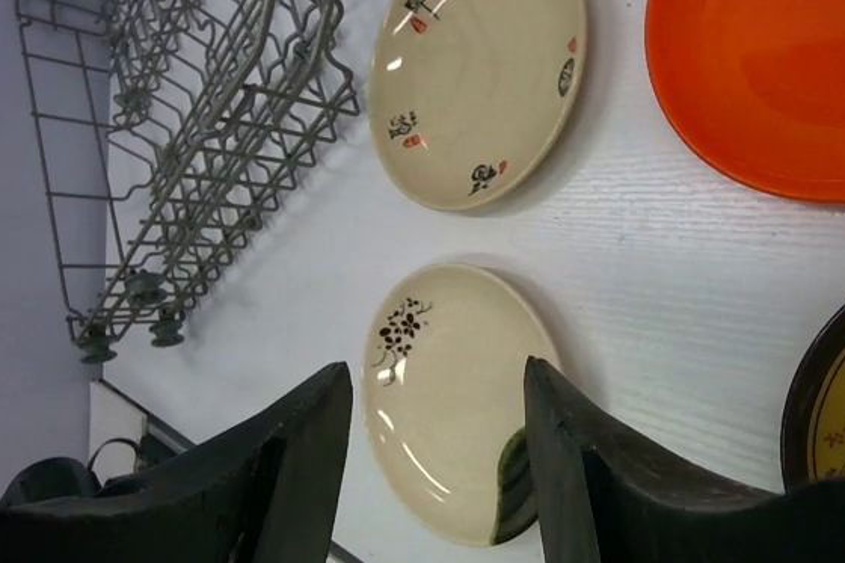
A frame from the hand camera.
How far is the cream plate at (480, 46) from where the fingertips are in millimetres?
Approx. 235 millimeters
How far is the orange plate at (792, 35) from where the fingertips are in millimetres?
Approx. 185 millimeters
